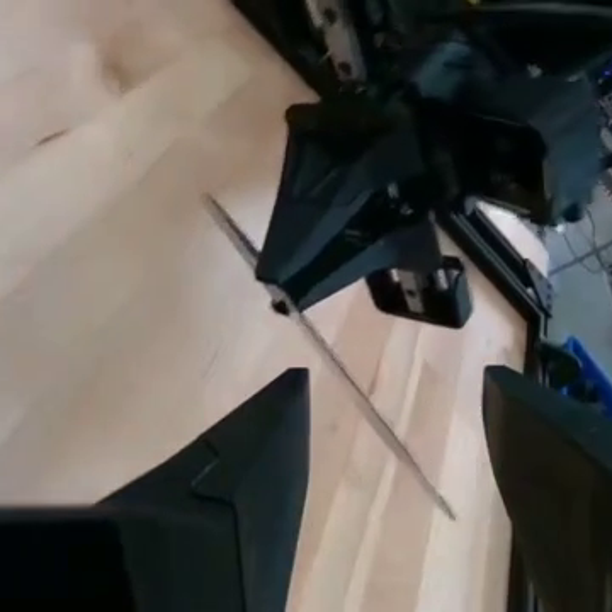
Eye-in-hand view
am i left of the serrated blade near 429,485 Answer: Yep.
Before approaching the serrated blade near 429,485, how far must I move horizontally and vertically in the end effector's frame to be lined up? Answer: It's 2.5 in right and 9.4 in down.
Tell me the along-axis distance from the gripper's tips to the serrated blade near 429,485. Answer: Still 10.6 in.
